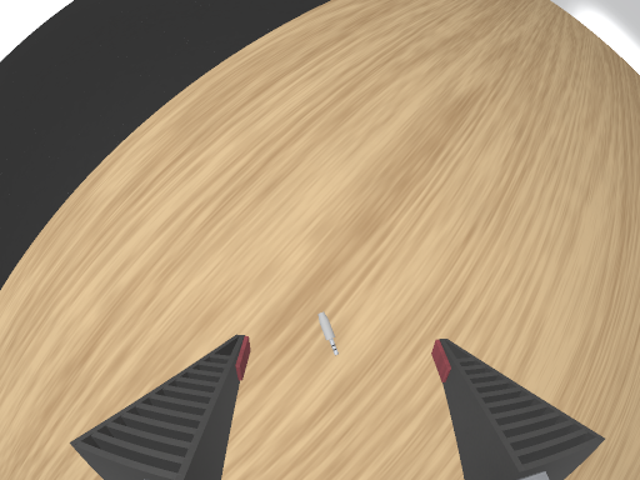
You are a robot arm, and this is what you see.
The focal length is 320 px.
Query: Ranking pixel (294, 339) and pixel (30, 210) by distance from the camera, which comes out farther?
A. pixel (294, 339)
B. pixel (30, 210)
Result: B
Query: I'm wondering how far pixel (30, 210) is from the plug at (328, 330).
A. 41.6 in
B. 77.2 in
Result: B
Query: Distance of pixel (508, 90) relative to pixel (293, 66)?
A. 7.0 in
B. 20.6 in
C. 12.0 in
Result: C
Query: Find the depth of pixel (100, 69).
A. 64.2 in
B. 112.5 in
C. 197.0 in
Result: A
